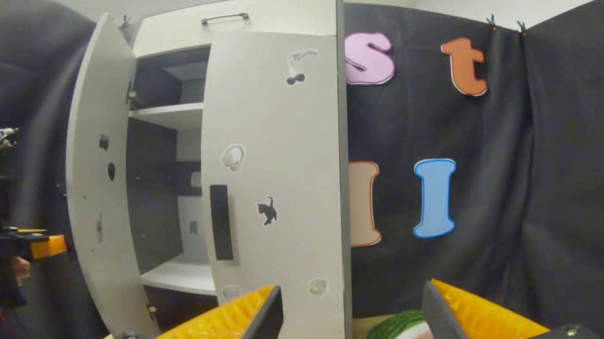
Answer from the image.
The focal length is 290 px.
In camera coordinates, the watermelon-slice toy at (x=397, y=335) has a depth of 614mm.
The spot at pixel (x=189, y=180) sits 863mm from the camera.
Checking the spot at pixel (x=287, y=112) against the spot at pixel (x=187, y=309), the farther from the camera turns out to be the spot at pixel (x=187, y=309).
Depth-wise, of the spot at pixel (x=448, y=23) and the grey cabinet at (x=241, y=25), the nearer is the grey cabinet at (x=241, y=25).
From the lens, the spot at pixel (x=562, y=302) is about 557mm away.
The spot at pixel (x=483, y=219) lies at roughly 858mm from the camera.
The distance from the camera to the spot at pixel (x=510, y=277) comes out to 854mm.
